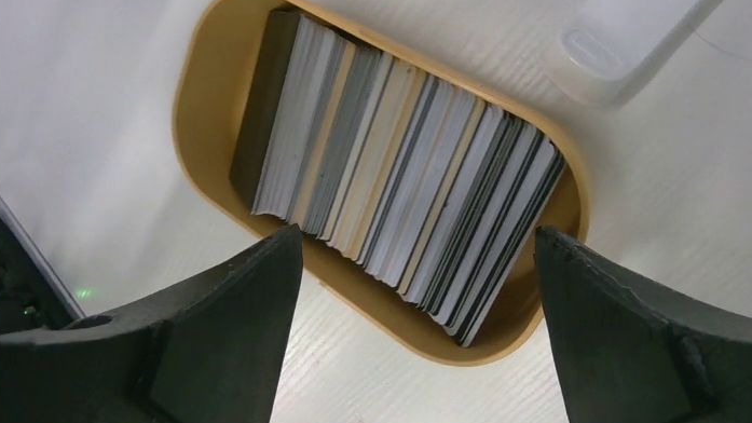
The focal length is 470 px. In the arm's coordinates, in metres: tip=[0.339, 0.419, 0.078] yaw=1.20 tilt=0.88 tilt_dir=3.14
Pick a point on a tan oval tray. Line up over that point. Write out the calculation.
Tan oval tray: pixel (216, 80)
Spot straight below the gripper: (449, 219)
Error right in the picture ≈ -0.122 m
Error up in the picture ≈ 0.059 m
Picture right, in the arm's axes = (cos(yaw), sin(yaw)) = (cos(1.20), sin(1.20)) = (0.362, 0.932)
Picture up, in the arm's axes = (-sin(yaw), cos(yaw)) = (-0.932, 0.362)
Move = error right × picture right + error up × picture up = -0.122 × (0.362, 0.932) + 0.059 × (-0.932, 0.362) = (-0.099, -0.092) m
Target = tip + move = (0.339, 0.419) + (-0.099, -0.092) = (0.240, 0.327) m
Distance to move = √((-0.099)² + (-0.092)²) = 0.135 m
Lined up already (within 0.02 m)? 0.135 ≥ 0.02, so no
